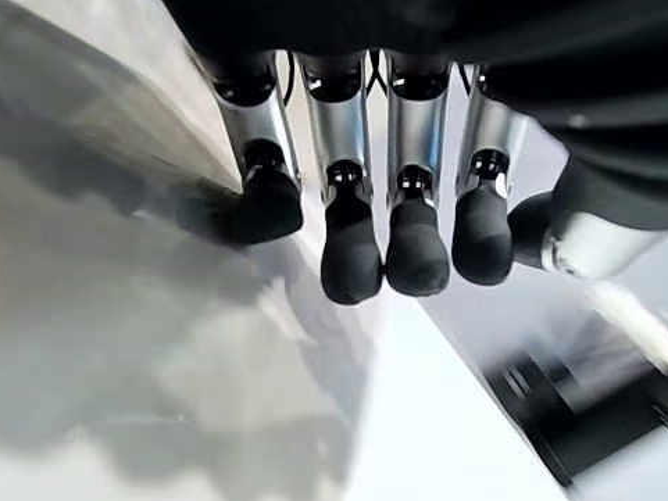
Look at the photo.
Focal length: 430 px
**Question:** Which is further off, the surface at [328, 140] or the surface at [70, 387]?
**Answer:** The surface at [328, 140]

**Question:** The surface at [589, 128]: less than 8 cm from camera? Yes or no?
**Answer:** Yes

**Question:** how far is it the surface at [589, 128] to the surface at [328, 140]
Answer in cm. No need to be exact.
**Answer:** 8 cm

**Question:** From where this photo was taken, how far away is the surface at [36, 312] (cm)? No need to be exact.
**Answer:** 7 cm

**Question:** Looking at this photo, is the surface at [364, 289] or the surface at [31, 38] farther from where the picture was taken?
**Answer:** The surface at [364, 289]

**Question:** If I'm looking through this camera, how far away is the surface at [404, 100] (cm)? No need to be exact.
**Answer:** 12 cm

